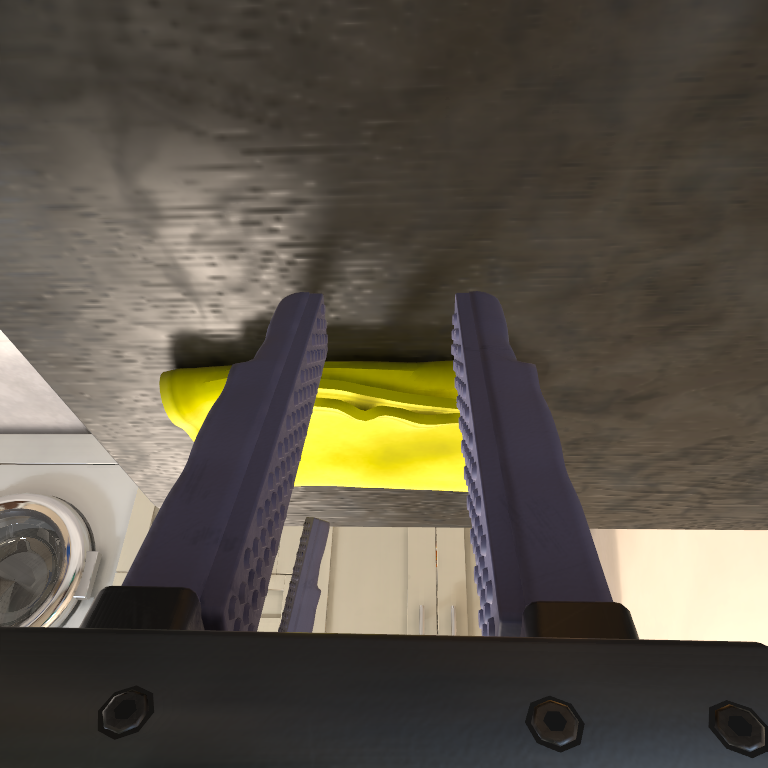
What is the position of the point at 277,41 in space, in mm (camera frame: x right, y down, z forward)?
(-35, -113, 212)

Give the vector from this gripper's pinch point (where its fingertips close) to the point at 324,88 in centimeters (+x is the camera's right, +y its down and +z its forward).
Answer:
(-2.2, -8.7, 5.7)

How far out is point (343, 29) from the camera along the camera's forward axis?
0.208m

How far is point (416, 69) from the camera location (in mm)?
218

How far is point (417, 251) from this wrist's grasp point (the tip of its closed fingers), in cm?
12.9

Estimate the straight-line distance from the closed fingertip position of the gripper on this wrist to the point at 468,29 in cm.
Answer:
10.8

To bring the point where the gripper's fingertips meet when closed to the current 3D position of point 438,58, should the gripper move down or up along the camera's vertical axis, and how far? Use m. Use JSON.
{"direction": "up", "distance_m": 0.093}

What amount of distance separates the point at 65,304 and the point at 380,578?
54.38 inches

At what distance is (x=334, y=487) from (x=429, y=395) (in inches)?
7.10

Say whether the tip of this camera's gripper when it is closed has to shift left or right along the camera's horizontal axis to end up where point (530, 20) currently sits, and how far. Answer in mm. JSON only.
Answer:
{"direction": "right", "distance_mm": 45}

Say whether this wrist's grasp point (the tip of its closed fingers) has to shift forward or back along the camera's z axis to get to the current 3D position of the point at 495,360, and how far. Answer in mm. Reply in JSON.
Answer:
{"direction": "back", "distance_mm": 39}

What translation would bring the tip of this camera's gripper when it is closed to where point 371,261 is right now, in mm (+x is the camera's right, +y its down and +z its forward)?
(-7, -40, 127)

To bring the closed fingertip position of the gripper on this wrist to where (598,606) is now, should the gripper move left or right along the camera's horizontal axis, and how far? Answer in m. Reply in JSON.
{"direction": "right", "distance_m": 0.024}

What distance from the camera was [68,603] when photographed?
1.595 metres

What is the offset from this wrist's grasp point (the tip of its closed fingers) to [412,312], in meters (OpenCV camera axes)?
(0.013, -0.020, 0.156)

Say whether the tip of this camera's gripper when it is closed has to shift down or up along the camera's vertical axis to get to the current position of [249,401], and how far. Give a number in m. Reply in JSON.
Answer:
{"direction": "down", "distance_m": 0.019}

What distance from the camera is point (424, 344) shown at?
34.5 centimetres

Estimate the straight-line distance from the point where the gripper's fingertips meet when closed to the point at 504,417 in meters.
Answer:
0.063

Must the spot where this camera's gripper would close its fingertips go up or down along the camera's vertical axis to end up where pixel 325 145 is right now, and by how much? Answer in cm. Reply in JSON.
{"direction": "up", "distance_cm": 7.4}

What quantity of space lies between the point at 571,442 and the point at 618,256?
0.565 feet
